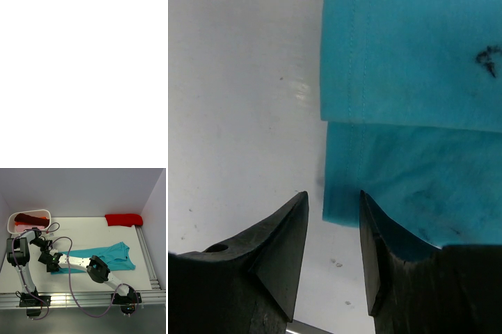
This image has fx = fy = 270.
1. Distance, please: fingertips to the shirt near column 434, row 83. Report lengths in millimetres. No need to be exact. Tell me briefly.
77 mm in a straight line.
